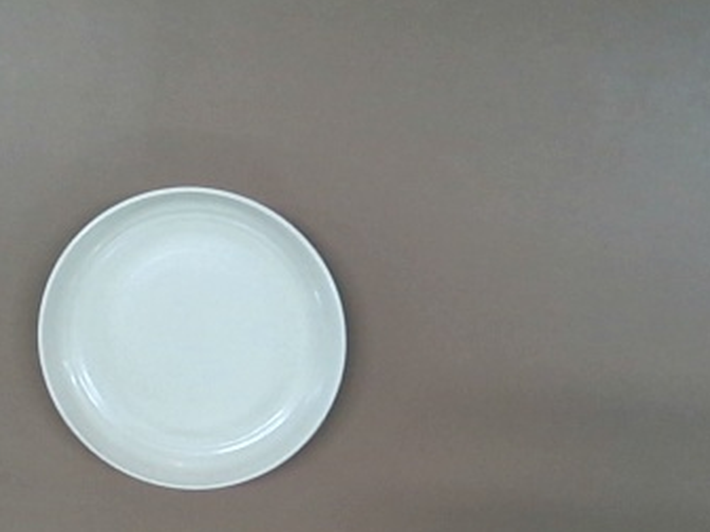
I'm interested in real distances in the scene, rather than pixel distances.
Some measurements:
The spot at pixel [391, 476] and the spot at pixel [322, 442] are 5 centimetres apart.
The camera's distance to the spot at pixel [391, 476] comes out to 56 centimetres.
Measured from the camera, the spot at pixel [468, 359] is 56 centimetres away.
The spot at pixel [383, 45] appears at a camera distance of 53 centimetres.
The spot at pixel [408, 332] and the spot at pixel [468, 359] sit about 4 centimetres from each other.
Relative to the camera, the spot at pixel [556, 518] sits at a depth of 57 centimetres.
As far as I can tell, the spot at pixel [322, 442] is 55 centimetres from the camera.
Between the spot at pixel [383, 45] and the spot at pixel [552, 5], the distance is 11 centimetres.
